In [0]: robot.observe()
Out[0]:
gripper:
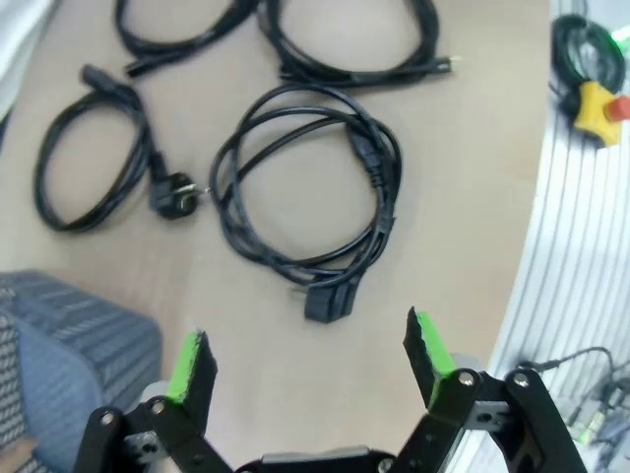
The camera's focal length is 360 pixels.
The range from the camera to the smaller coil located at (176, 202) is 273mm.
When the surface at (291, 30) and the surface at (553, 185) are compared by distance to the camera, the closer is the surface at (291, 30).
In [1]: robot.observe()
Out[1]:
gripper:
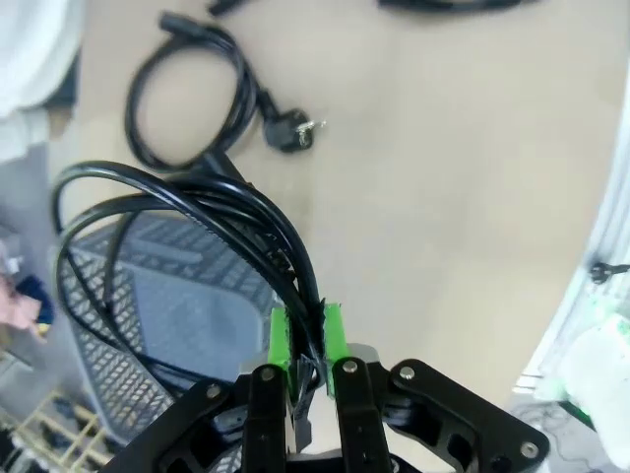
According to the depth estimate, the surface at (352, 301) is 377mm from the camera.
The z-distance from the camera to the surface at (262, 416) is 82mm.
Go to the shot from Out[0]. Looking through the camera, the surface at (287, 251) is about 302mm away.
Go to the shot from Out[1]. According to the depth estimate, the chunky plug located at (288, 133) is 289mm from the camera.
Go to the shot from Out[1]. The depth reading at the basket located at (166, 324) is 443mm.
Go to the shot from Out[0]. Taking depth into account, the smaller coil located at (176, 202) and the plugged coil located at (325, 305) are 144mm apart.
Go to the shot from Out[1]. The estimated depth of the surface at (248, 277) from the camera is 283mm.
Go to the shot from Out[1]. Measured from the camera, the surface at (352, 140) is 312mm away.
